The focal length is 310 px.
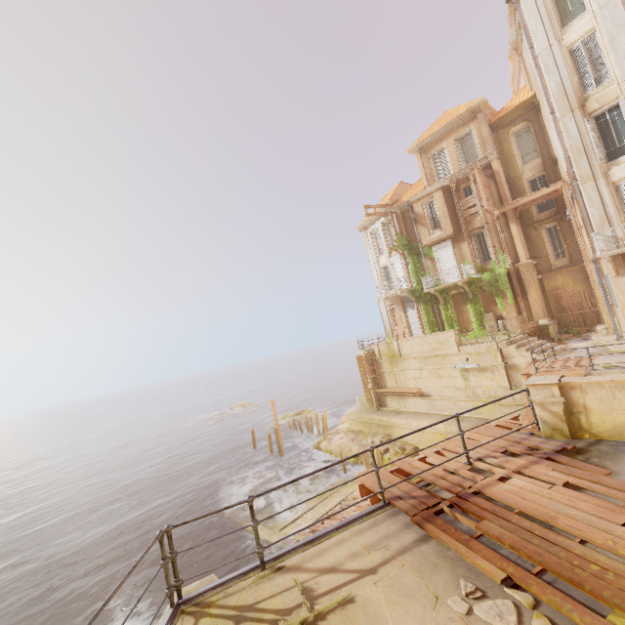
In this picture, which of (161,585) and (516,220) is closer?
(161,585)

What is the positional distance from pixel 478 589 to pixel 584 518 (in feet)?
5.76

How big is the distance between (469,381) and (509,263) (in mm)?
9357

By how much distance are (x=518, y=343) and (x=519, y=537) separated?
17.5 m

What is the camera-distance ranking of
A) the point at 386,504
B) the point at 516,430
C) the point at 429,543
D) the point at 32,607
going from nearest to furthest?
the point at 429,543 → the point at 386,504 → the point at 516,430 → the point at 32,607

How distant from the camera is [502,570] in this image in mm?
3459

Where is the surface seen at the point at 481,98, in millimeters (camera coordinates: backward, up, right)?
(-22391, 15359, 12140)

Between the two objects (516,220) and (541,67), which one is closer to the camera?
(541,67)

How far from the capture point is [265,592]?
13.4 feet

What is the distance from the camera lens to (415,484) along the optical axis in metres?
5.83

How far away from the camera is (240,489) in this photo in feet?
83.3

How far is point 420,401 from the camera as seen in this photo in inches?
930

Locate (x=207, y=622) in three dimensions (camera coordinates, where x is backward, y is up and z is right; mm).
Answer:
(-3820, -3790, -1283)

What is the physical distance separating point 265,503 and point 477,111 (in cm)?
3201

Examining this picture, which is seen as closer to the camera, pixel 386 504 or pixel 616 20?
pixel 386 504

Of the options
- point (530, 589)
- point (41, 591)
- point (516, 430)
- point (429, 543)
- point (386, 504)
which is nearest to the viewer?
point (530, 589)

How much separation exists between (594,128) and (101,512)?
45.7 m

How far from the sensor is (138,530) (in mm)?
23484

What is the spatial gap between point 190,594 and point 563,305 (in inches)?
1041

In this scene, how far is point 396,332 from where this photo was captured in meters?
31.9

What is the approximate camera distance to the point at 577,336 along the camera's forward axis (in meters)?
20.9

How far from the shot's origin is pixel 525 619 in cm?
300

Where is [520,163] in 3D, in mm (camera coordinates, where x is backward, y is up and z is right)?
(-23234, 11073, 15429)
